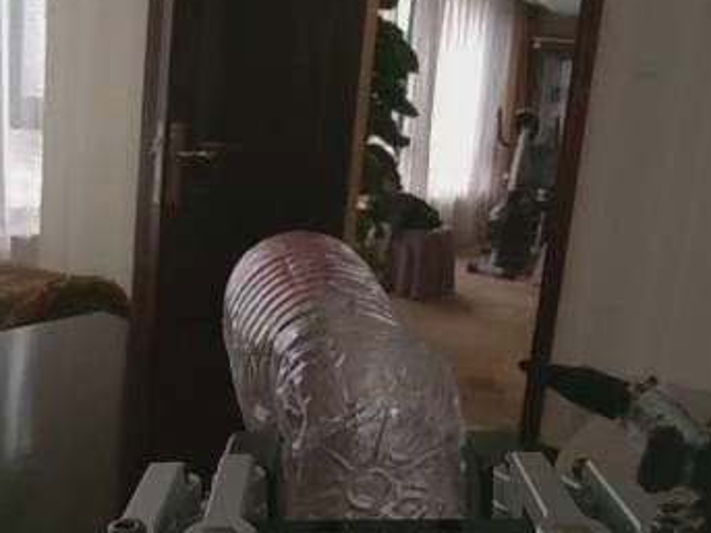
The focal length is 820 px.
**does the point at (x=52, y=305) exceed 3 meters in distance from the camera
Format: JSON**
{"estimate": false}

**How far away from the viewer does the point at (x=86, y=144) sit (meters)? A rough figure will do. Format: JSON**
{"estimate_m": 2.39}

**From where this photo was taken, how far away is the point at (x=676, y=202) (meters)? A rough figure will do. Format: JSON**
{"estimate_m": 2.18}

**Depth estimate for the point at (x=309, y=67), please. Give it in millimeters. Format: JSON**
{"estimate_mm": 2605}

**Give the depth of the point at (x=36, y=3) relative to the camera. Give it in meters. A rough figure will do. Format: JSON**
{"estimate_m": 2.92}

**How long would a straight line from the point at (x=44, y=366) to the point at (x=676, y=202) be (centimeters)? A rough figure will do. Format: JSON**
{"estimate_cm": 185}

